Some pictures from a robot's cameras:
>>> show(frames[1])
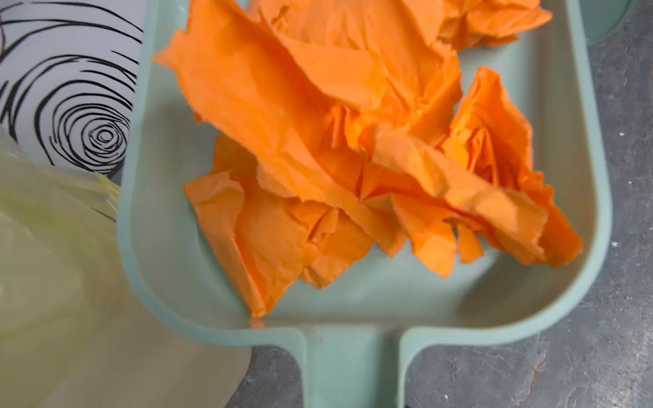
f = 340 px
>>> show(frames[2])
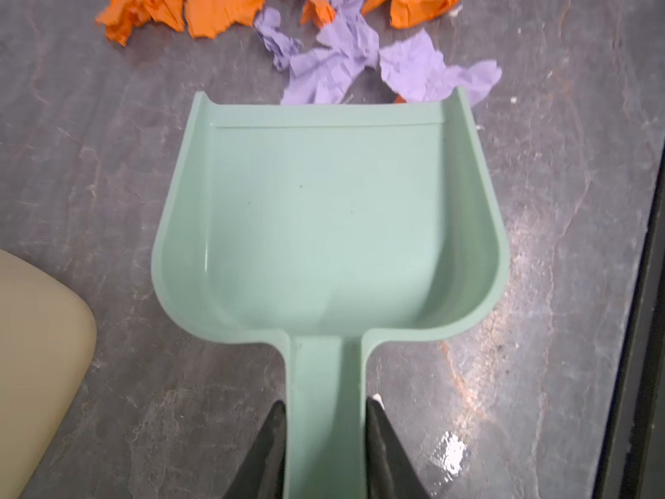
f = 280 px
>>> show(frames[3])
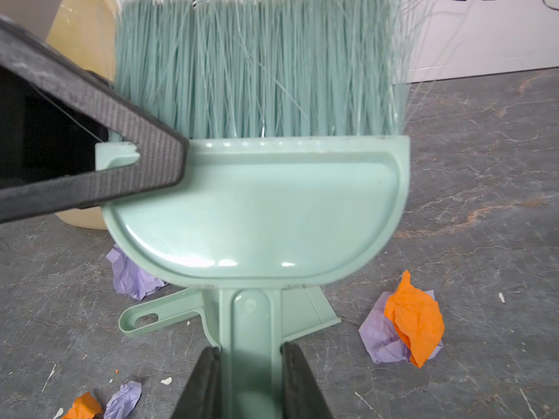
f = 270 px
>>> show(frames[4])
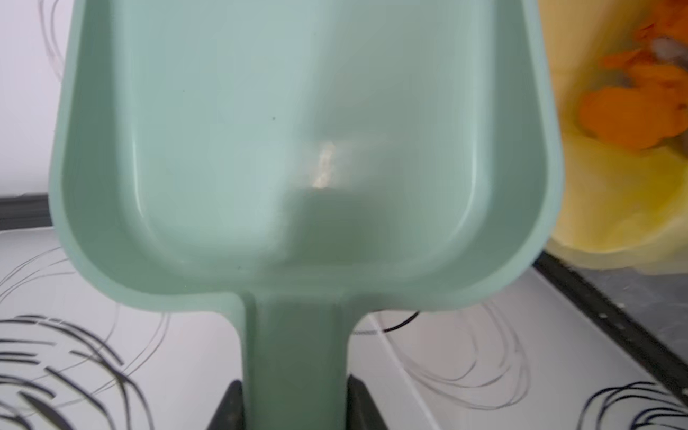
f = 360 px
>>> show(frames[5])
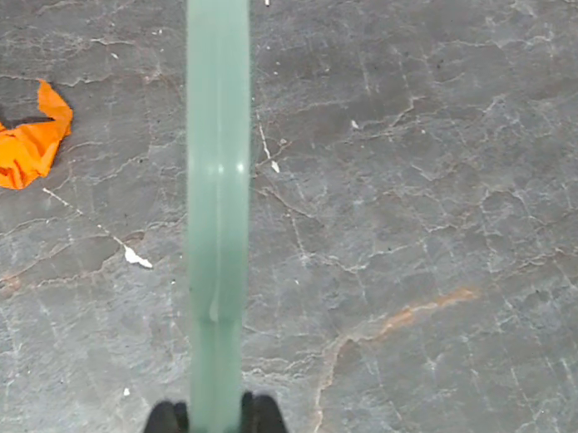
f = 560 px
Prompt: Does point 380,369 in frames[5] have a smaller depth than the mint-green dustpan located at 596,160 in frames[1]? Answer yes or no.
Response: No.

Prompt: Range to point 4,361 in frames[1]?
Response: 14.4 cm.

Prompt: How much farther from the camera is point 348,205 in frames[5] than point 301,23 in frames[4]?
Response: 18.0 cm.

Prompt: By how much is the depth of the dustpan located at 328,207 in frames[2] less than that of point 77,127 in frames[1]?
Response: 38.9 cm.

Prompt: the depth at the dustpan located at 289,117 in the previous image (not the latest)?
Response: 12.5 cm.

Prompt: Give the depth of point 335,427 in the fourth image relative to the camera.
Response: 8.3 cm.

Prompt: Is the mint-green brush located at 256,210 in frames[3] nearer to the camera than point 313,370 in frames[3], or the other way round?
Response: The mint-green brush located at 256,210 in frames[3].

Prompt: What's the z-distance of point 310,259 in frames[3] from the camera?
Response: 9.7 cm.

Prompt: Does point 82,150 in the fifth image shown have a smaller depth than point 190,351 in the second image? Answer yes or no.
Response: No.

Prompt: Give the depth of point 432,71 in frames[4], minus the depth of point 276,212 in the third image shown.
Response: 3.0 cm.

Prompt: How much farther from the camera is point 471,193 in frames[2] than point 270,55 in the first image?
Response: 2.7 cm.

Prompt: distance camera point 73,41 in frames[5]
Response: 27.9 cm.

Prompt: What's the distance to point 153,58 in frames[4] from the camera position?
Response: 12.0 cm.

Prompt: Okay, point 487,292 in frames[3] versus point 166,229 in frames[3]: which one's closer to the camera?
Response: Point 166,229 in frames[3].

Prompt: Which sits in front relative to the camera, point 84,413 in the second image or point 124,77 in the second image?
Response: Point 84,413 in the second image.

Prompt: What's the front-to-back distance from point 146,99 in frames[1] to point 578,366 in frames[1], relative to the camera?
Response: 16.1 cm.

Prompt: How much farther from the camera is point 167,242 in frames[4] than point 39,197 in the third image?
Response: 4.3 cm.

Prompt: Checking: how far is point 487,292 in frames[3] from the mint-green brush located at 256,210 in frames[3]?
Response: 26.9 cm.

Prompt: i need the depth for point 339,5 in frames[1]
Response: 11.0 cm.

